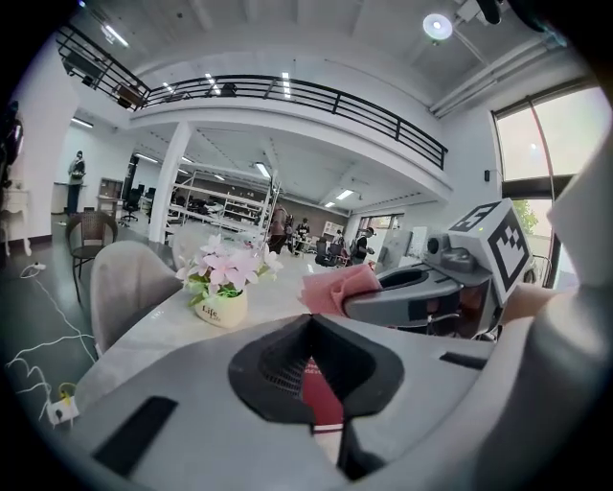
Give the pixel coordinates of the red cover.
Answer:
(321,393)

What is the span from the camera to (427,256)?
0.459 ft

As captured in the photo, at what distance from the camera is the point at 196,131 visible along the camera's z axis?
8.185ft

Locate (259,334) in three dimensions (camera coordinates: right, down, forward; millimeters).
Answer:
(-27, 52, 72)

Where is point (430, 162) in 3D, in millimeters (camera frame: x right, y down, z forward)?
(2413, -1588, 2093)

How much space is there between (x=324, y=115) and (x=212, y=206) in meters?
2.407

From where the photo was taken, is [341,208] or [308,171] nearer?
[308,171]

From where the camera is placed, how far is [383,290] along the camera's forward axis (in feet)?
0.411

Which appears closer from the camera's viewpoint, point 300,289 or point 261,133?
point 300,289

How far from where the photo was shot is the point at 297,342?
8.3cm

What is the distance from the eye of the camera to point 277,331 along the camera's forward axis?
0.078 meters

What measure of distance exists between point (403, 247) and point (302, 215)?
3.170 m

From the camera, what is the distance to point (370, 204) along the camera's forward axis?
486.4cm

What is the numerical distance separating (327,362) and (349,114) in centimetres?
331.9

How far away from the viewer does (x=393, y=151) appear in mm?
2028

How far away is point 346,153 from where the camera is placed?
7.131 feet

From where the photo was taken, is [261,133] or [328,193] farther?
[328,193]

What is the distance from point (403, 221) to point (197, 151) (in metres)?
6.541
